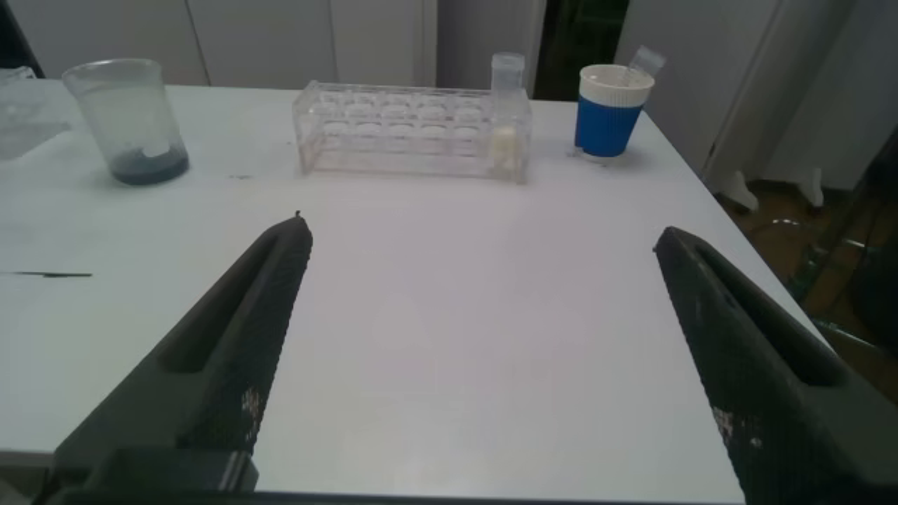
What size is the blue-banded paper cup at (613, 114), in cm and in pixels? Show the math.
Physical size ≈ 10.0 cm
Opposite edges: (610, 156), (617, 66)
Apparent size = √((617 − 610)² + (156 − 66)²) = 90 px
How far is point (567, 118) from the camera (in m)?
0.617
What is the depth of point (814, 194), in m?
1.714
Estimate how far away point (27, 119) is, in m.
0.506
